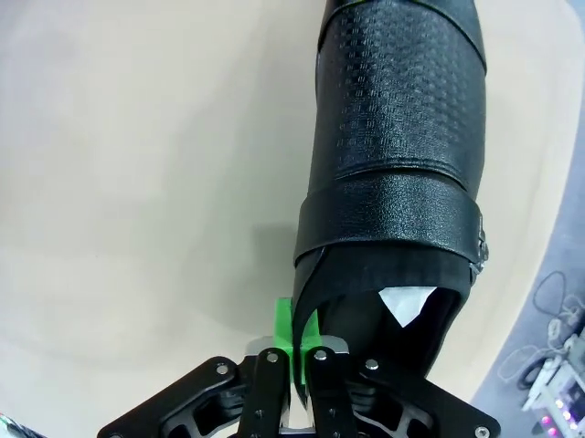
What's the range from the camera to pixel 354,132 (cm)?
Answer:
approx. 11.3 cm
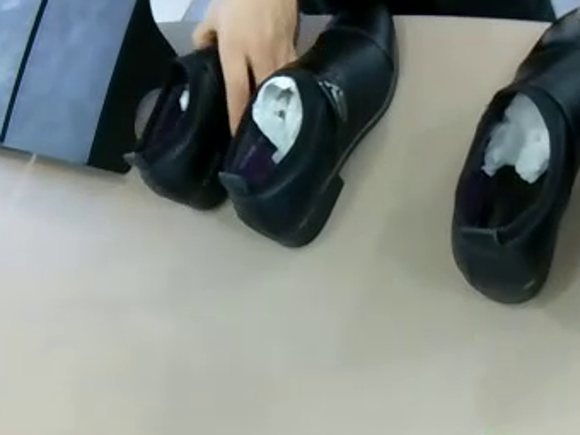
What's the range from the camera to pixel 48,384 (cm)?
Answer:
approx. 63.8 cm
